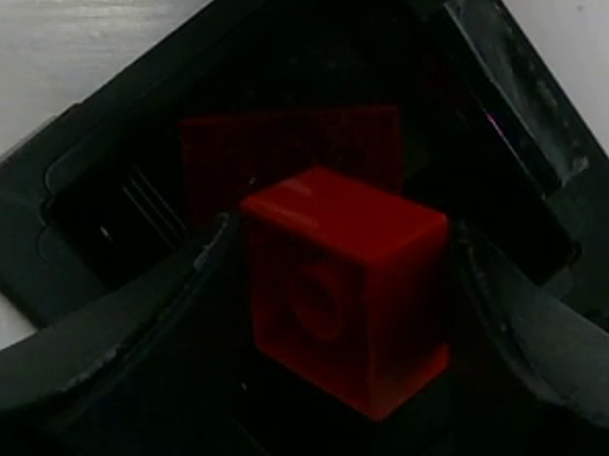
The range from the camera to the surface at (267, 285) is 12.2 centimeters.
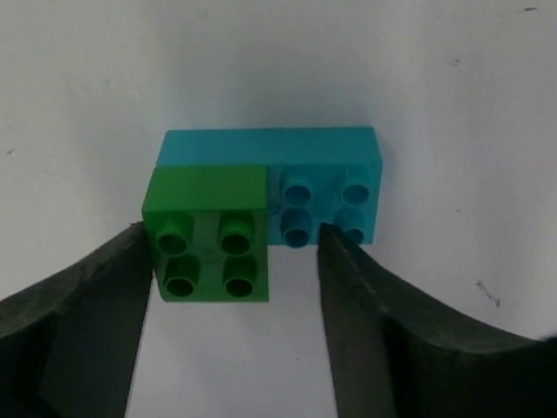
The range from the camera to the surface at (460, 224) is 18.3 centimeters.
